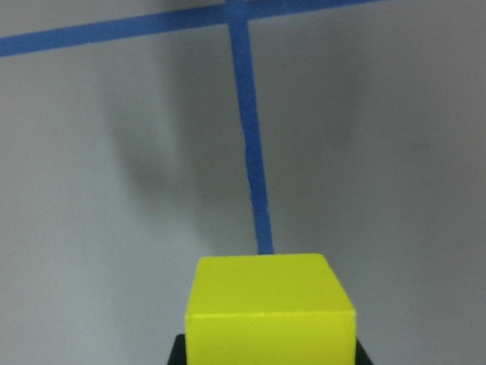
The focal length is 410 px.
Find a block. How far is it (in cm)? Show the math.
Location: (272, 328)
Edge pixels: (186, 337), (355, 337)
Size in pixels = 355 − 186 = 169 px
Actual size ≈ 5.2 cm
Depth = focal length × actual size / size in pixels = 410 × 5.2 / 169 = 12.6 cm
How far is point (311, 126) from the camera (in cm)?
23.4
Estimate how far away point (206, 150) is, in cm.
23.7
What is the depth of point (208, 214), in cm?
24.6
